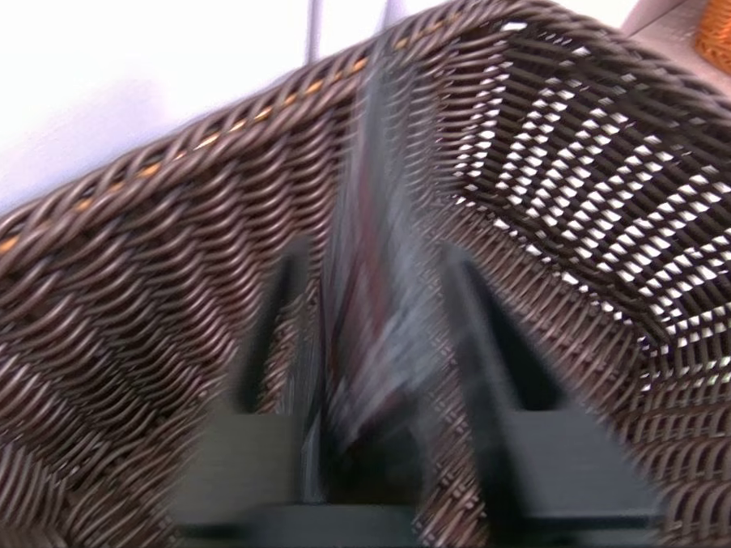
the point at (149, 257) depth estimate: 6in
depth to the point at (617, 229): 9in
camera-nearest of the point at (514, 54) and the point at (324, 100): The point at (324, 100)
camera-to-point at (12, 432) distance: 6in
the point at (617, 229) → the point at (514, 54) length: 4in
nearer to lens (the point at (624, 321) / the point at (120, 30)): The point at (120, 30)
